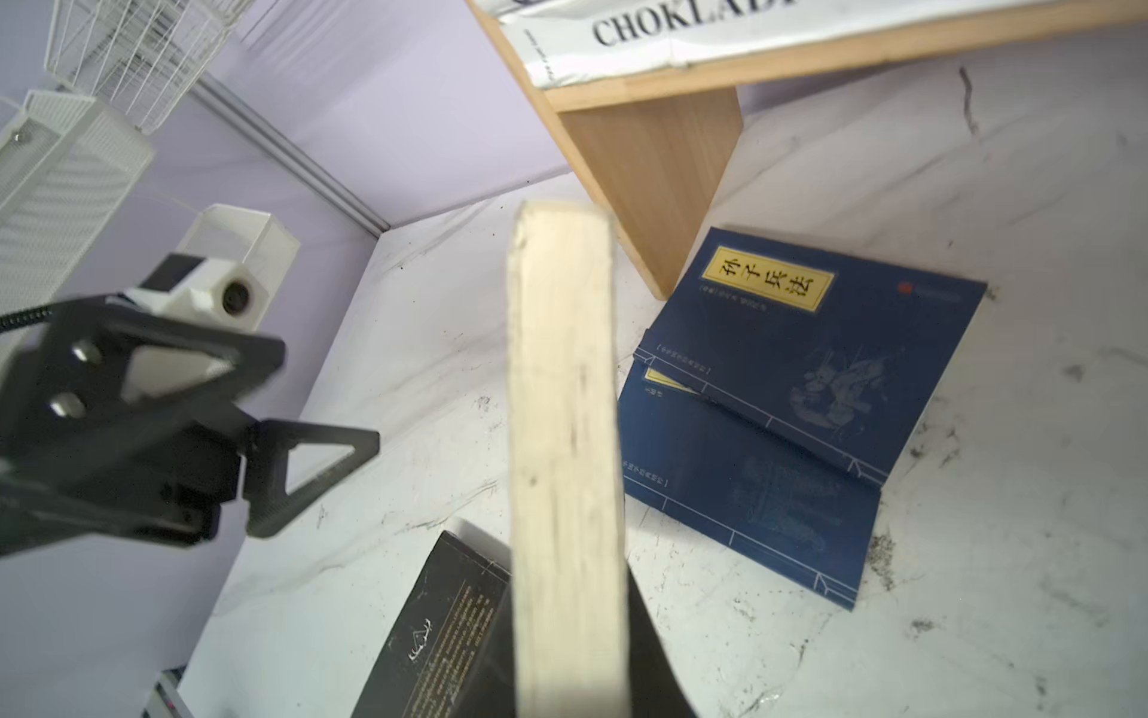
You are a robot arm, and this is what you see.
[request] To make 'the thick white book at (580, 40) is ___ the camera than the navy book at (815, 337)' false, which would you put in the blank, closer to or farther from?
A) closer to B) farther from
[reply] B) farther from
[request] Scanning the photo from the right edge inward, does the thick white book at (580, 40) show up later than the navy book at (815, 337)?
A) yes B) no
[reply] A) yes
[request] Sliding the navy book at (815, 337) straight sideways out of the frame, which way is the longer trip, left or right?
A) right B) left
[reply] B) left
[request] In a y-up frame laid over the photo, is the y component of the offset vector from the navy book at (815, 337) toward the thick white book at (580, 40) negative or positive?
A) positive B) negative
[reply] A) positive
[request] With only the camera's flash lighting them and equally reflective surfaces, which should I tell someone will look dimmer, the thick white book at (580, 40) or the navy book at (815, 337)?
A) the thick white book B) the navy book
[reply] B) the navy book
